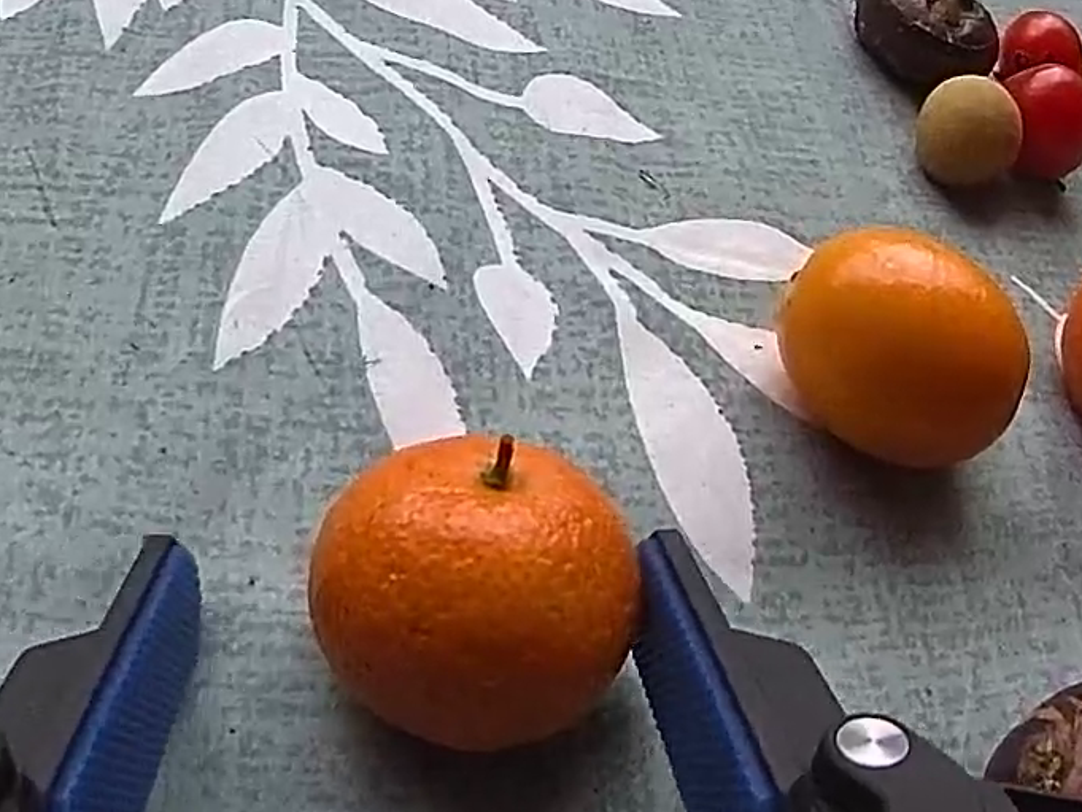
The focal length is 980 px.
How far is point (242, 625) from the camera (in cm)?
12.5
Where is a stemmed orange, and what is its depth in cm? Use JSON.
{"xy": [475, 595], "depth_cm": 10.1}
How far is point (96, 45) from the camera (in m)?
0.194
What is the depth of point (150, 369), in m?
0.148
